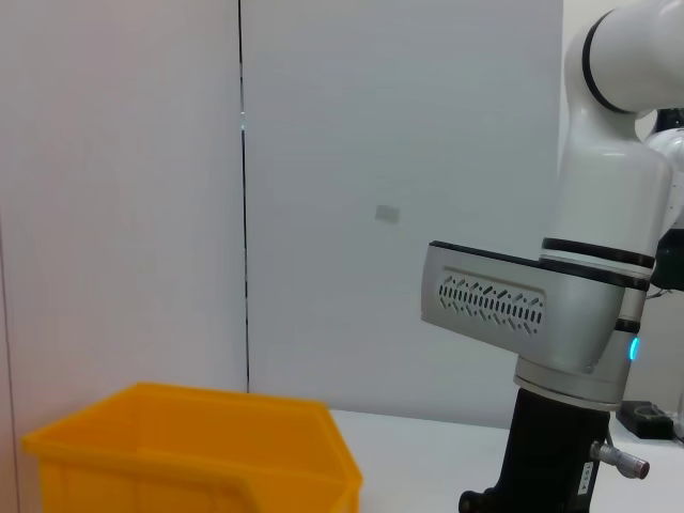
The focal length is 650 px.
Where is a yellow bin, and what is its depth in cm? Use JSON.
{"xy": [157, 448], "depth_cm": 58.8}
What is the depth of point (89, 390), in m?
0.608
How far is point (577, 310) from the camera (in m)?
0.377
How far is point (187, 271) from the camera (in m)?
0.761
